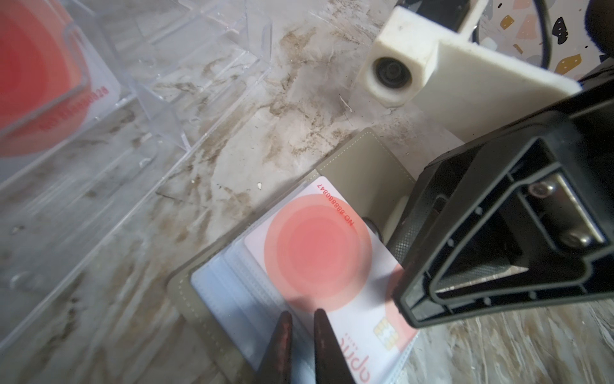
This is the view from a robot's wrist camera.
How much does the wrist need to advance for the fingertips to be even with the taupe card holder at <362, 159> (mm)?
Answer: About 101 millimeters.
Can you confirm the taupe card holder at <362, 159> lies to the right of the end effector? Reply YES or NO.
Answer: YES.
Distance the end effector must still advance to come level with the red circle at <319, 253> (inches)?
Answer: Approximately 0.8 inches.
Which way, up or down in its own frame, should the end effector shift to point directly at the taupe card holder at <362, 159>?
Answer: Up.
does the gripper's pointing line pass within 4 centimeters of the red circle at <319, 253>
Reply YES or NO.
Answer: YES.
